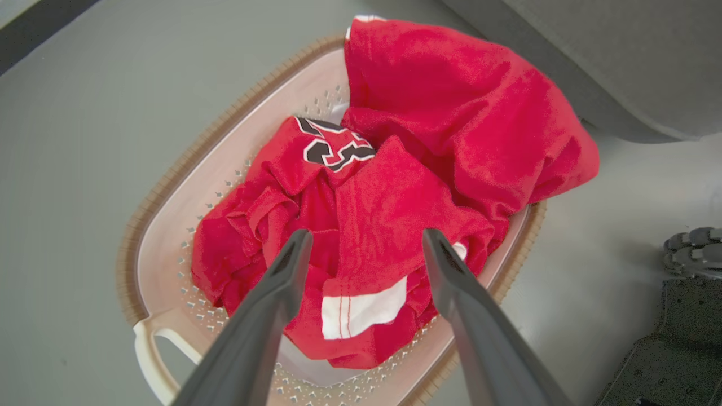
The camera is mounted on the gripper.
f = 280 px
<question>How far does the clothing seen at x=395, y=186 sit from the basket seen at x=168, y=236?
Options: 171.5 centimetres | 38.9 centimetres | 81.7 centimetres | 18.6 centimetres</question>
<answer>18.6 centimetres</answer>
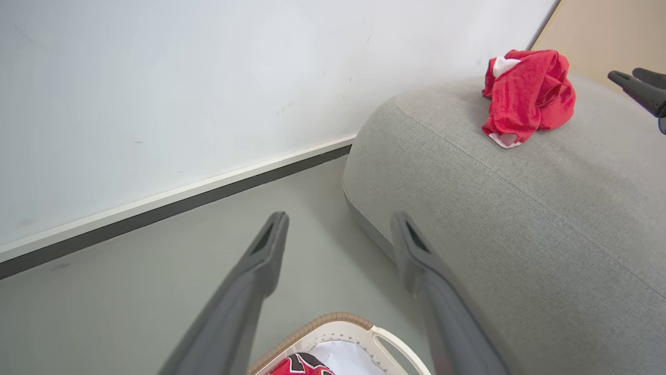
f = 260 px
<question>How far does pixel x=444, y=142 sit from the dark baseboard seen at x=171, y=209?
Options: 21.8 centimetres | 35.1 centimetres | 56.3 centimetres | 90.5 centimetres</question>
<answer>56.3 centimetres</answer>
